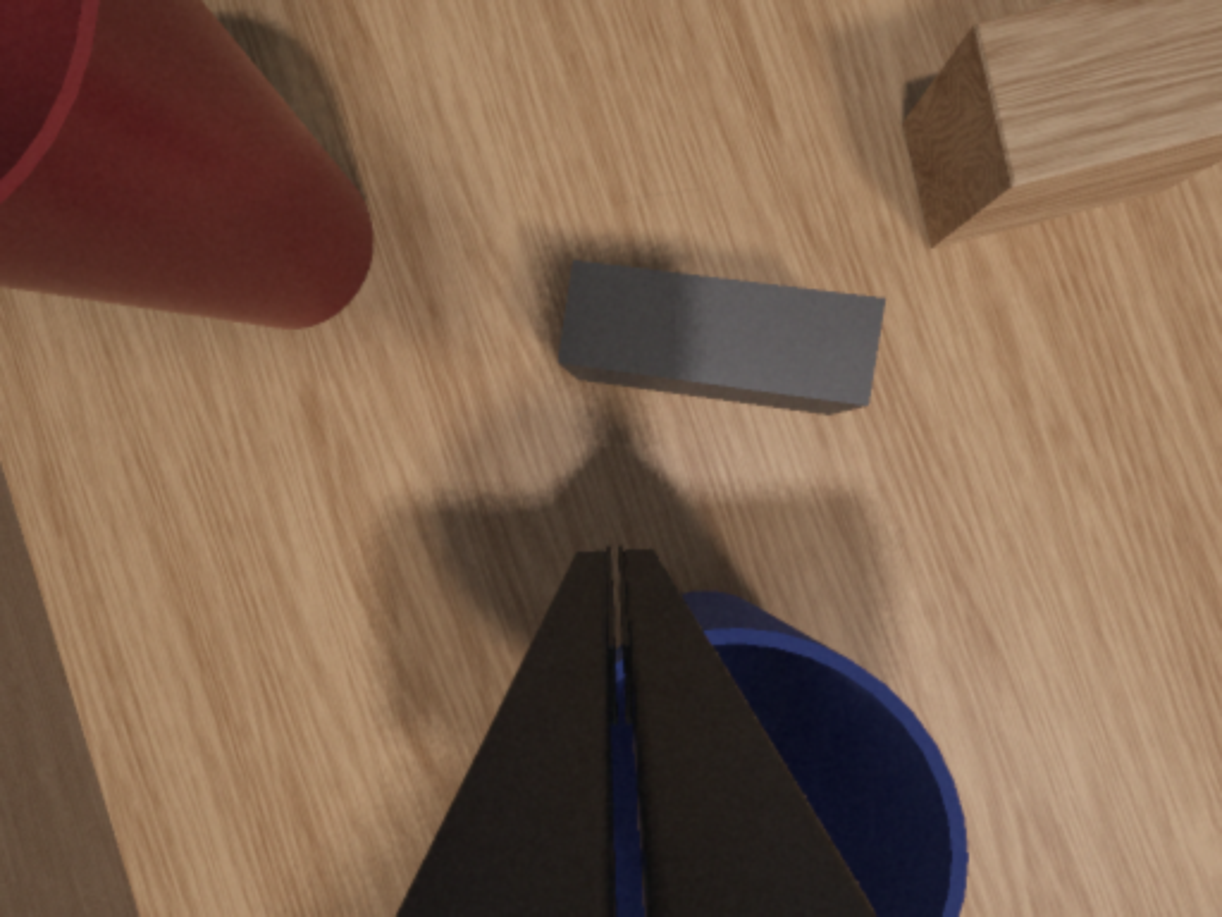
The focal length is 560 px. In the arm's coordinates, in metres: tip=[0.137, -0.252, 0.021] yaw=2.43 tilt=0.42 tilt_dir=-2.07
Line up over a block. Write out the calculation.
Block: pixel (721, 337)
Spot straight below the gripper: (640, 517)
Gap right in the image ≈ 0.027 m
Gap up in the image ≈ 0.053 m
Image right, in the arm's axes = (cos(yaw), sin(yaw)) = (cos(2.43), sin(2.43)) = (-0.757, 0.653)
Image up, in the arm's axes = (-sin(yaw), cos(yaw)) = (-0.653, -0.757)
Move = gap right × image right + gap up × image up = 0.027 × (-0.757, 0.653) + 0.053 × (-0.653, -0.757) = (-0.055, -0.022) m
Goal = tip + move = (0.137, -0.252) + (-0.055, -0.022) = (0.082, -0.274) m
Length of the move = √((-0.055)² + (-0.022)²) = 0.059 m
Already lined up (within 0.02 m)? 0.059 ≥ 0.02, so no
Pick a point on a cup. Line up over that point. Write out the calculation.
Cup: pixel (165, 170)
Spot straight below the gripper: (640, 517)
Gap right in the image ≈ -0.088 m
Gap up in the image ≈ 0.082 m
Image right, in the arm's axes = (cos(yaw), sin(yaw)) = (cos(2.43), sin(2.43)) = (-0.757, 0.653)
Image up, in the arm's axes = (-sin(yaw), cos(yaw)) = (-0.653, -0.757)
Move = gap right × image right + gap up × image up = -0.088 × (-0.757, 0.653) + 0.082 × (-0.653, -0.757) = (0.013, -0.120) m
Goal = tip + move = (0.137, -0.252) + (0.013, -0.120) = (0.150, -0.372) m
Length of the move = √(0.013² + (-0.120)²) = 0.121 m
Already lined up (within 0.02 m)? 0.121 ≥ 0.02, so no
